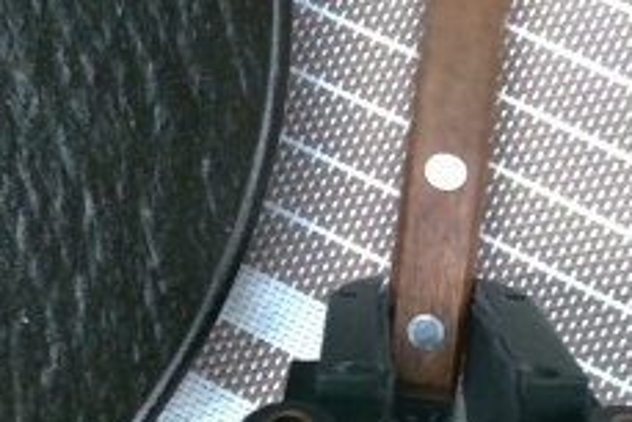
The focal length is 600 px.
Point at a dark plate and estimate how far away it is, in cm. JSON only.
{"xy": [31, 108], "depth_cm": 10.7}
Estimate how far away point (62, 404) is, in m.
0.097
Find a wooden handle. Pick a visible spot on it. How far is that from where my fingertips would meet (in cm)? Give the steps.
Where the fingertips would meet: pixel (413, 318), depth ~ 11.2 cm
Wooden handle: pixel (442, 205), depth ~ 9.0 cm
Forward = object depth - fingertip depth = 9.0 - 11.2 = -2.2 cm
Right of the fingertips ~ 0.3 cm
Down from the fingertips ~ -1.8 cm
Straight-line distance = sqrt(forward**2 + right**2 + down**2) = sqrt((-2.2)**2 + 0.3**2 + (-1.8)**2) = 2.9 cm
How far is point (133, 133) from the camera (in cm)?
10.2
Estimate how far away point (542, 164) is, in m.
0.115
